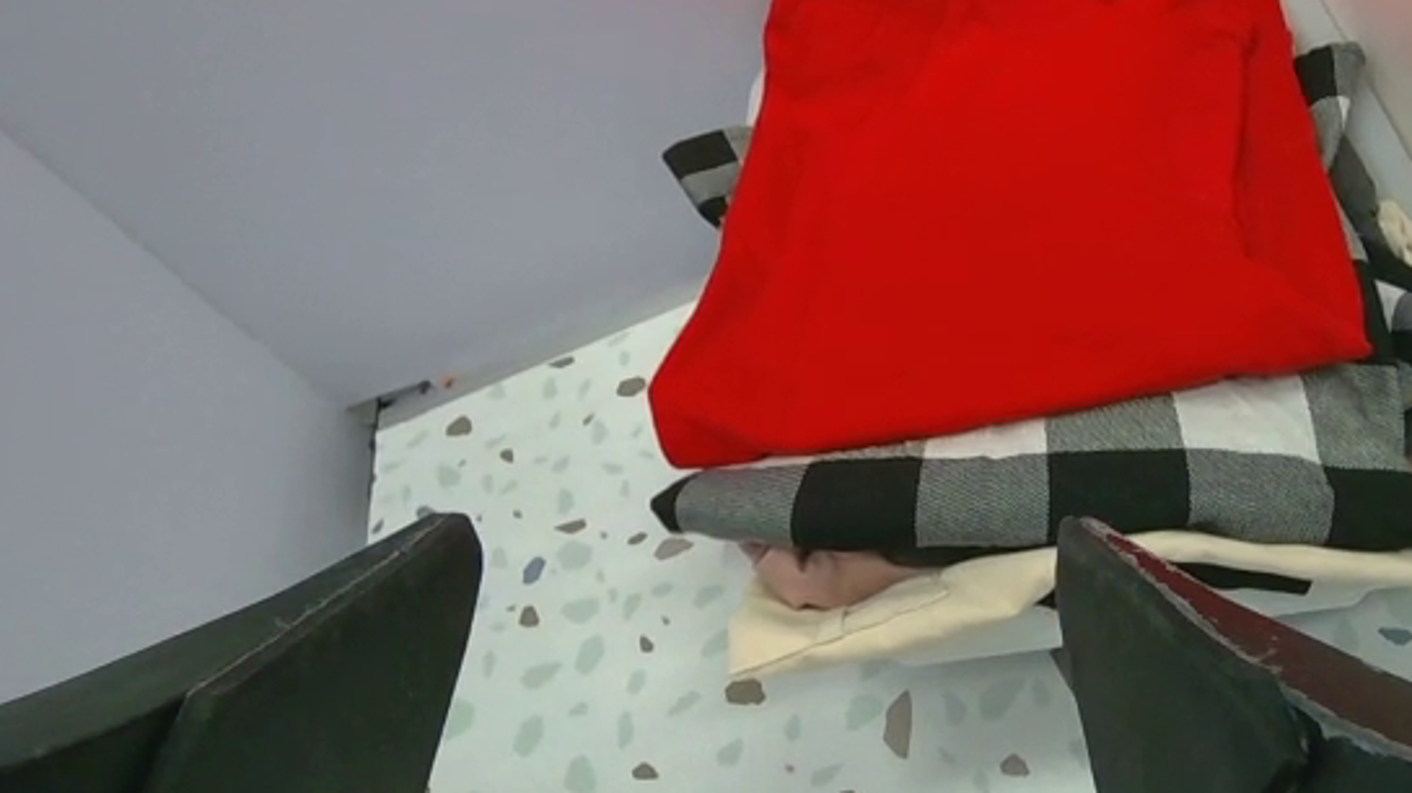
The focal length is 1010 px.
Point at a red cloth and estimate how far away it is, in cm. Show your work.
Location: (1037, 195)
Edge pixels: (725, 226), (1309, 122)
Size in pixels = sqrt((1309 - 725)^2 + (226 - 122)^2) = 593 px
True size ≈ 23.5 cm
Distance = focal length * true size / size in pixels = 1010 * 23.5 / 593 = 40.0 cm
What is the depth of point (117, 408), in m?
0.493
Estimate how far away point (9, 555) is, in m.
0.412
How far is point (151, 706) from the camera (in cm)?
7.7
